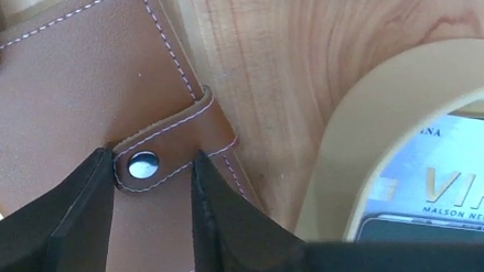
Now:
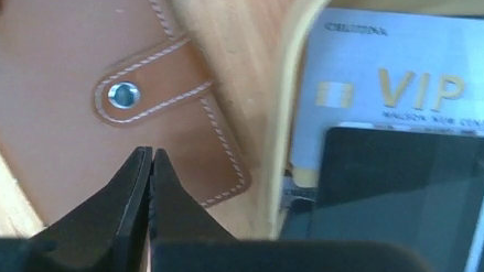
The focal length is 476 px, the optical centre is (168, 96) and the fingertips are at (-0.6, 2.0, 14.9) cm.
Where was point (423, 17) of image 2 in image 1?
[480, 121]
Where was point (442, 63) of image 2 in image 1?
out of view
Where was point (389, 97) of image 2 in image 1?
[432, 193]
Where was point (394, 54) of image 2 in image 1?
[445, 154]
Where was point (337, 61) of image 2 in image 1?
[389, 158]
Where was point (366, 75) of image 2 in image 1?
[414, 172]
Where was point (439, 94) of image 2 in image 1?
[481, 193]
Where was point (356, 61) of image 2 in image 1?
[407, 158]
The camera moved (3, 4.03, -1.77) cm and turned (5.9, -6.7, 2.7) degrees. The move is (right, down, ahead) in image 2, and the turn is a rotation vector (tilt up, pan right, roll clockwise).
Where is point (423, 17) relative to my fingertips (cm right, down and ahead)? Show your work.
Same point in image 1: (480, 121)
Lens distortion: small
With the camera's turn undone = (480, 121) rotated by (-5.9, 6.7, -2.7) degrees = (572, 157)
Disparity in x = 572 − 423 = 149 px
Pixels from centre = 572 − 168 = 404 px
Depth = (focal length × move right − pixels from centre × move ahead) / disparity = (476 × 3 − 404 × (-1.77)) / 149 = (1428 − (-715.08)) / 149 = 2143.08 / 149 = 14.4 cm
Right of the camera = (x − centre x) × depth / focal length = (423 − 168) × 14.4 / 476 = 7.7 cm
Down from the camera = (y − centre y) × depth / focal length = (17 − 96) × 14.4 / 476 = -2.4 cm
From the fingertips = (right, down, depth) − fingertips = (7.7, -2.4, 14.4) − (-0.6, 2.0, 14.9) = (8.3, -4.4, -0.5) cm
Would closing now pinch that exact spot? no
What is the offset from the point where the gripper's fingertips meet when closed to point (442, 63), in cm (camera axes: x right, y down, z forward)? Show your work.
Same point in image 1: out of view, so can't triangulate
Depth ≈ 14.6 cm
Right of the camera = (x − centre x) × depth / focal length = (442 − 168) × 14.6 / 476 = 8.4 cm
Down from the camera = (y − centre y) × depth / focal length = (63 − 96) × 14.6 / 476 = -1.0 cm
From the fingertips = (right, down, depth) − fingertips = (8.4, -1.0, 14.6) − (-0.6, 2.0, 14.9) = (9.0, -3.0, -0.3) cm
Would closing now pinch that exact spot? no
